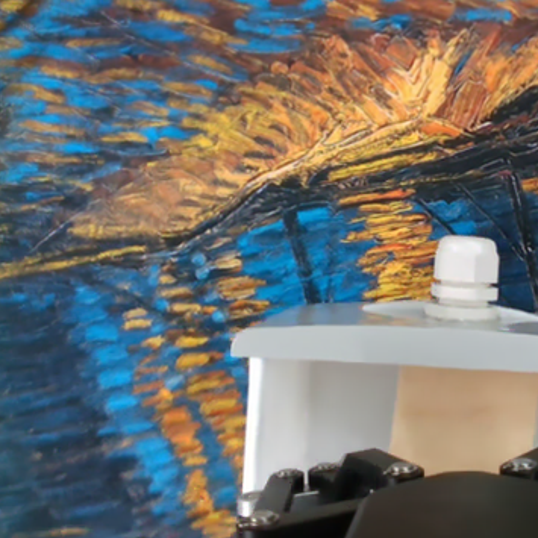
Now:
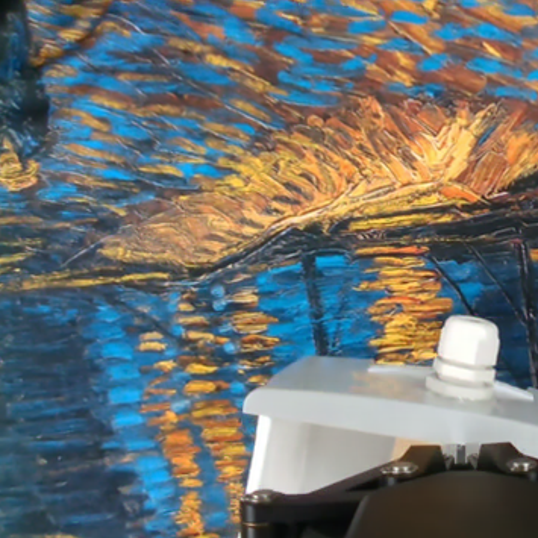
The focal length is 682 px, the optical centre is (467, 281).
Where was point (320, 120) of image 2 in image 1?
[284, 66]
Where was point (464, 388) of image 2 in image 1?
[466, 309]
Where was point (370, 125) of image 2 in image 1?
[338, 65]
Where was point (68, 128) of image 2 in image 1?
[21, 104]
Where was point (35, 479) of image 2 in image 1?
[33, 475]
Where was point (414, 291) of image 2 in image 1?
[404, 237]
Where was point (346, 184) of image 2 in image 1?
[320, 131]
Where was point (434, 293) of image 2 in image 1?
[425, 236]
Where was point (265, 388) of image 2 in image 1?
[253, 328]
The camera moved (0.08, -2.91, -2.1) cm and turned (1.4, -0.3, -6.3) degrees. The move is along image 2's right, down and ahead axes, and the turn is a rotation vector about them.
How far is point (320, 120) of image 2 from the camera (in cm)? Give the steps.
Match in image 1: (284, 66)
Lens distortion: small
With the camera's turn undone = (284, 66) rotated by (-1.4, 0.3, 6.3) degrees = (313, 66)
Parallax in y = 66 − 120 = -54 px
Pixels from centre = 66 − 281 = -215 px
Depth = (focal length × move down − pixels from centre × move ahead) / parallax = (682 × (-2.91) − (-215) × (-2.1)) / (-54) = (-1984.62 − 451.5) / (-54) = -2436.12 / (-54) = 45.1 cm
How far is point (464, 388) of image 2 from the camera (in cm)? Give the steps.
Match in image 1: (466, 309)
Lens distortion: small
With the camera's turn undone = (466, 309) rotated by (-1.4, 0.3, 6.3) degrees = (466, 326)
Parallax in y = 326 − 388 = -62 px
Pixels from centre = 326 − 281 = 45 px
Depth = (focal length × move down − pixels from centre × move ahead) / parallax = (682 × (-2.91) − 45 × (-2.1)) / (-62) = (-1984.62 − (-94.5)) / (-62) = -1890.12 / (-62) = 30.5 cm
